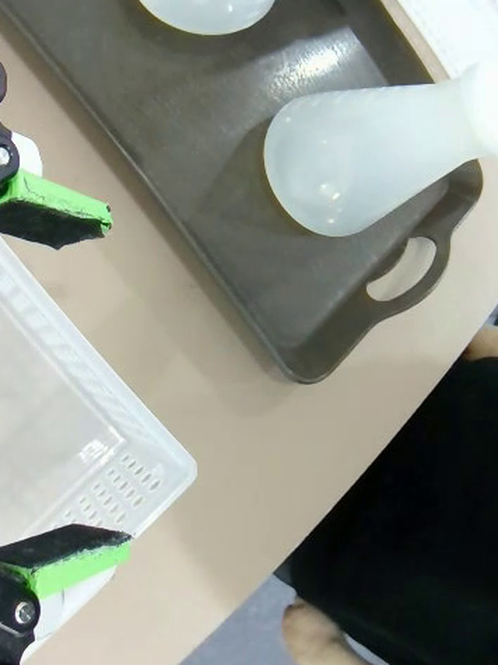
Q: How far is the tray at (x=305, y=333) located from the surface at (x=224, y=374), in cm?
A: That's roughly 7 centimeters.
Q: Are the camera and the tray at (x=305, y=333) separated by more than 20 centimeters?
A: Yes.
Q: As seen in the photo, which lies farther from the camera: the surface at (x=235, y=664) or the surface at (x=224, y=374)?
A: That's the surface at (x=235, y=664).
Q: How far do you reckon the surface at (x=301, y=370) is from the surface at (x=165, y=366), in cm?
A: Best guess: 9 centimeters.
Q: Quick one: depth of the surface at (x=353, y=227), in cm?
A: 34 centimeters or so.
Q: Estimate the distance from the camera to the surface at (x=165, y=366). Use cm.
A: About 31 centimeters from the camera.
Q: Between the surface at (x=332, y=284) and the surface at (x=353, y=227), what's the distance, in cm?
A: Roughly 5 centimeters.
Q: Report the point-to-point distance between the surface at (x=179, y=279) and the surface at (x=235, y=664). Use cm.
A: Roughly 135 centimeters.
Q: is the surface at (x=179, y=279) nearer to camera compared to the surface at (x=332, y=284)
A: Yes.
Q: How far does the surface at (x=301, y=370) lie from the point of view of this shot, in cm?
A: Maybe 34 centimeters.
